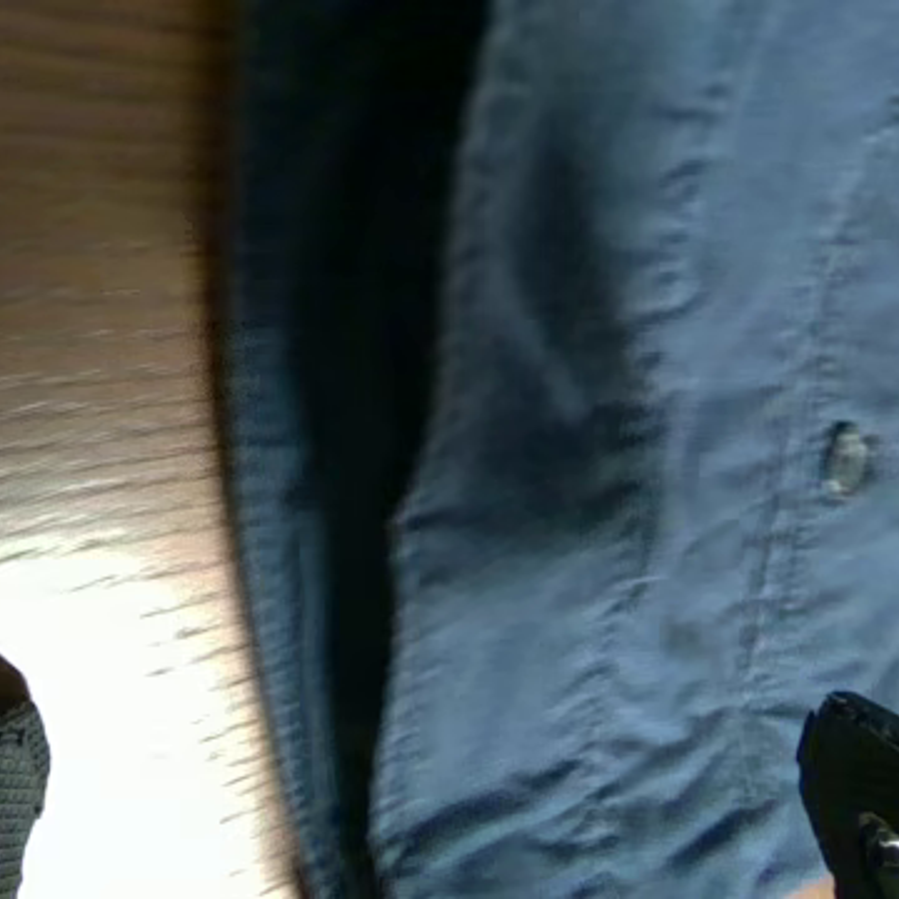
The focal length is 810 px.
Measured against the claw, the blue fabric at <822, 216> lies right.
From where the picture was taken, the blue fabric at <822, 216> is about 139 mm away.
